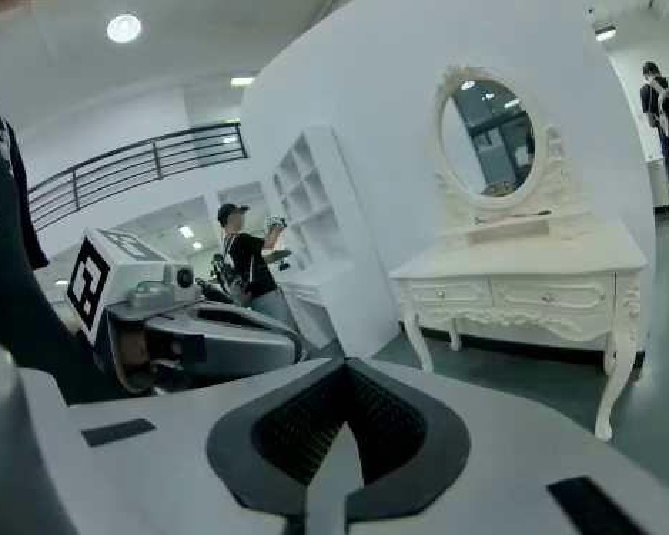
depth of point 303,181 1.67 m
Point 340,209 and point 200,323: which one is nearer to the camera? point 200,323
For this image, is the camera closer to point 357,274 or not, when compared with point 280,150? yes
How far is point 499,74 from where the picture was taken? 0.53 m
How far back from the lens is point 191,154? 2.68 m
